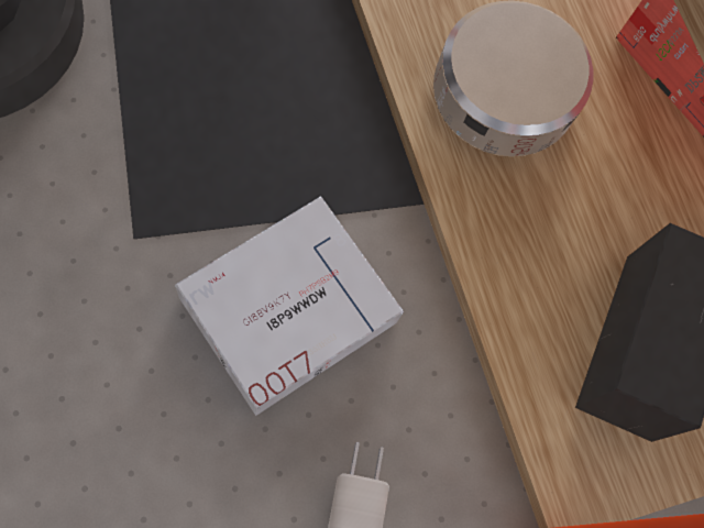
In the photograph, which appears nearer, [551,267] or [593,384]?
[593,384]

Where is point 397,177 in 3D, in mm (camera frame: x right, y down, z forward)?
(27, -50, 520)

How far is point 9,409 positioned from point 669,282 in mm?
340

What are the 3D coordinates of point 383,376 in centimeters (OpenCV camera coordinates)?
(1.7, 6.1, 48.3)

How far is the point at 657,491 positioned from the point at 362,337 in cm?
17.1

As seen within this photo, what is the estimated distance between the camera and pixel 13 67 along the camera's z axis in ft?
1.570

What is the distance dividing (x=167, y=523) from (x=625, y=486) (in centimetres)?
23.5

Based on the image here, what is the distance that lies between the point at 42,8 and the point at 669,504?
0.430 m

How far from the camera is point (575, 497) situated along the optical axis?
18.06 inches

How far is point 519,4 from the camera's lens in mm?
507

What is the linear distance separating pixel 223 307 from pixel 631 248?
230 millimetres

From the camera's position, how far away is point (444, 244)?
0.498 m

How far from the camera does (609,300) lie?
49.4cm

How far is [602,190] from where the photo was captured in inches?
20.27

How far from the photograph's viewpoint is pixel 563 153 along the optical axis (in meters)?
0.520

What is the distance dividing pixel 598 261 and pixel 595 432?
0.313ft

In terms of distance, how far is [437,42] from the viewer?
0.534 metres

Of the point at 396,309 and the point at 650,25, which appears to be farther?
the point at 650,25

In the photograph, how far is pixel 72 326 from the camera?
1.552ft

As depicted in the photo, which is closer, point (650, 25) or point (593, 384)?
point (593, 384)

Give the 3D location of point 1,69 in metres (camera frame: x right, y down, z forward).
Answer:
(-0.191, -0.106, 0.477)
